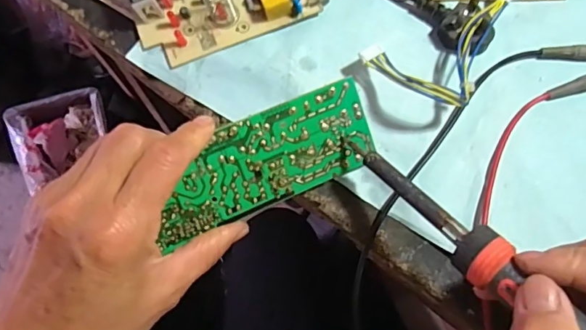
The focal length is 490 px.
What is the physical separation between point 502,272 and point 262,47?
0.20 m

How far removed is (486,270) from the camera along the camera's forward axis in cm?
21.7

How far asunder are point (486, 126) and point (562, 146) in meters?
0.05

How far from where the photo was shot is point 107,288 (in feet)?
0.75

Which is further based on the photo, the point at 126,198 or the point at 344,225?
the point at 344,225

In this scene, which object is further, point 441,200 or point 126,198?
point 441,200

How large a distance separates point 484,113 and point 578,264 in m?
0.14

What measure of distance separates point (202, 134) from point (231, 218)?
0.180ft

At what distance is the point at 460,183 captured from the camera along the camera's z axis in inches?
11.64

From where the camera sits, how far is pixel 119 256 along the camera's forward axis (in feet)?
0.74

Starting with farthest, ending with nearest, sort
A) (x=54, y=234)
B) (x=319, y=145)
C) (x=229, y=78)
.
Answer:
(x=229, y=78) → (x=319, y=145) → (x=54, y=234)

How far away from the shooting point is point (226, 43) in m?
0.33

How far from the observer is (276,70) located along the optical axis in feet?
1.06

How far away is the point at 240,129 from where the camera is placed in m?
0.28

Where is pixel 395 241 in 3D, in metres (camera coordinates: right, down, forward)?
(0.062, 0.045, 0.293)

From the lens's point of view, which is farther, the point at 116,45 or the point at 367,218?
the point at 116,45

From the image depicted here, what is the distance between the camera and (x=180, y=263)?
264 millimetres

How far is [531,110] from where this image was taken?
30.8 centimetres

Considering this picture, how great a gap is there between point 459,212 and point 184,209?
161 millimetres

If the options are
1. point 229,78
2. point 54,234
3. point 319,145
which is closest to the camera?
point 54,234

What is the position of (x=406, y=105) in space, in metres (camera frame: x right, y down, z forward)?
(0.075, -0.040, 0.314)

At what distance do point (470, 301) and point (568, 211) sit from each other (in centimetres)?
8.1

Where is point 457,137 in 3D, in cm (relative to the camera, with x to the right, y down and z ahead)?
(10.6, -1.8, 30.6)
